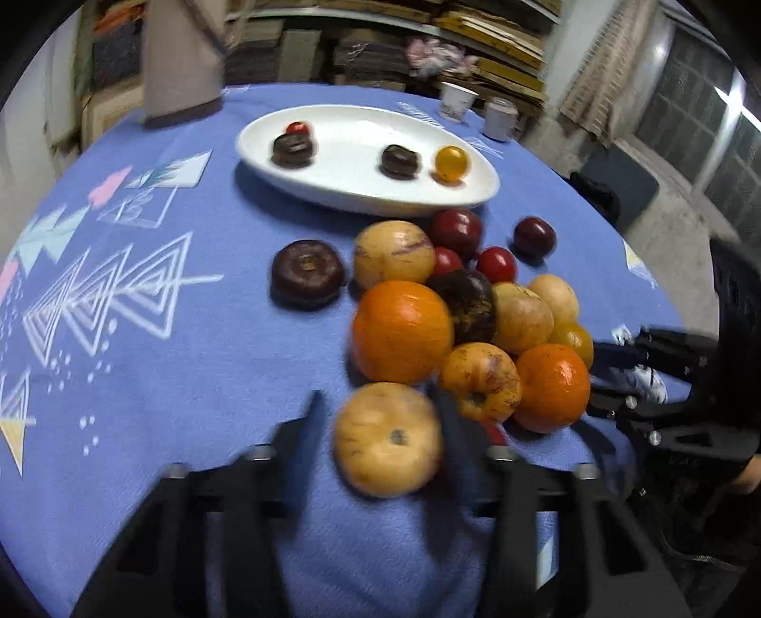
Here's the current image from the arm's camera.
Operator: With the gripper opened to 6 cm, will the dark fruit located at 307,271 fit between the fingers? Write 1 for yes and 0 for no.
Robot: 1
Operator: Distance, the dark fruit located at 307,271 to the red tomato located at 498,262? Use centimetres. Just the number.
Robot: 11.9
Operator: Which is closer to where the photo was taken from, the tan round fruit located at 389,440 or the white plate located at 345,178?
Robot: tan round fruit
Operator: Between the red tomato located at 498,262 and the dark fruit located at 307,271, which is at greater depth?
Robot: red tomato
